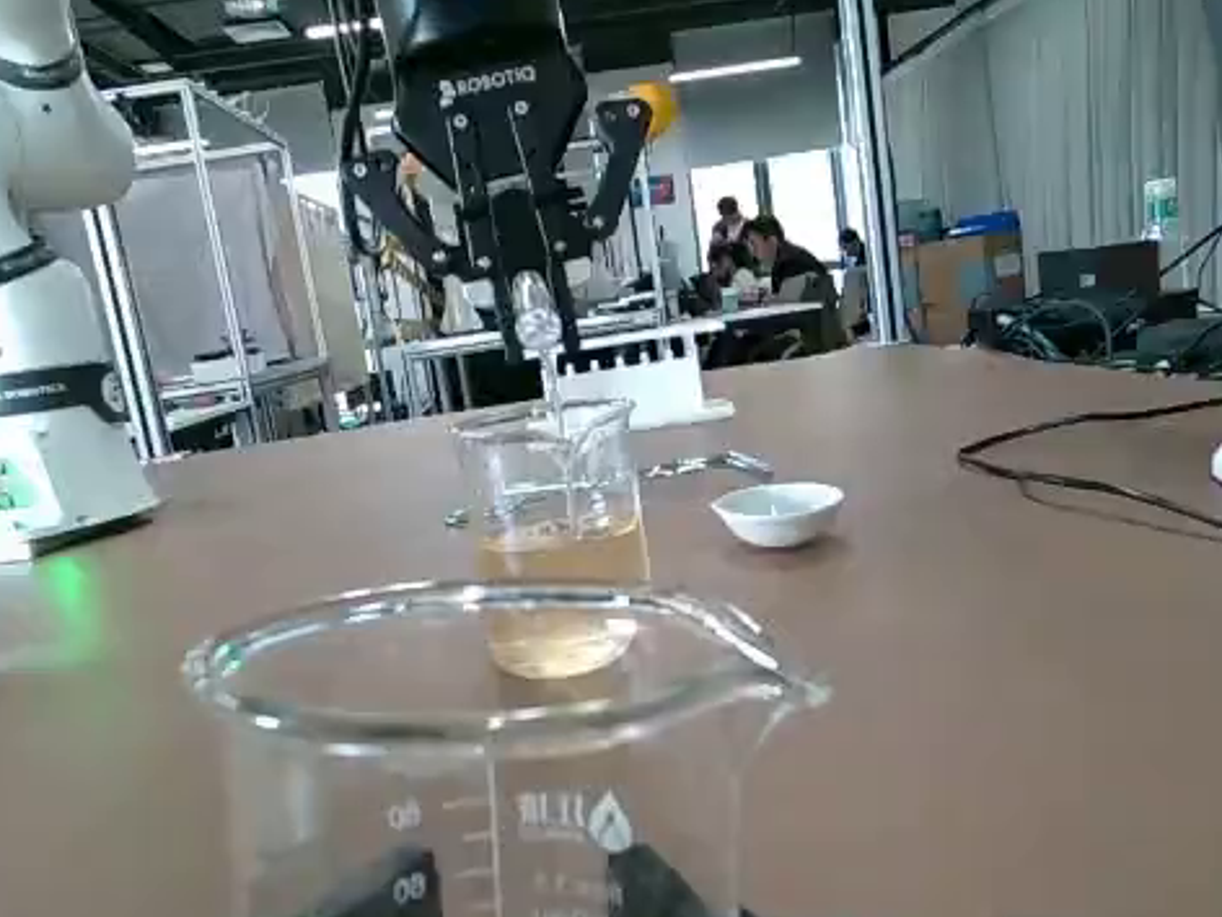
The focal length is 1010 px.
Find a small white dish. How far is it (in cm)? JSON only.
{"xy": [780, 514], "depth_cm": 50.4}
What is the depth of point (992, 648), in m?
0.359
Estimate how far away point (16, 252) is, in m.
0.819
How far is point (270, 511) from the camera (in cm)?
88.8
